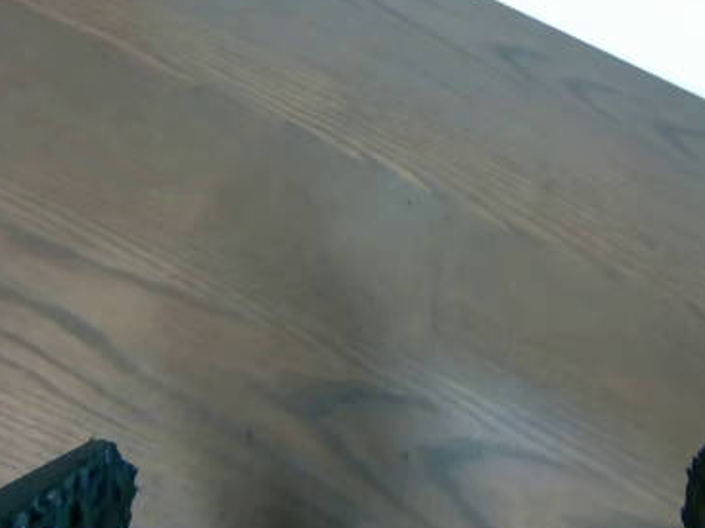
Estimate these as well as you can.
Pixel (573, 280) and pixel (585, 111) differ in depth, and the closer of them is pixel (573, 280).
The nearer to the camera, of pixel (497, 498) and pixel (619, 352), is pixel (497, 498).
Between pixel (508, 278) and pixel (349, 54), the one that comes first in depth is pixel (508, 278).
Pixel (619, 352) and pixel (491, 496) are 16.5 centimetres apart.
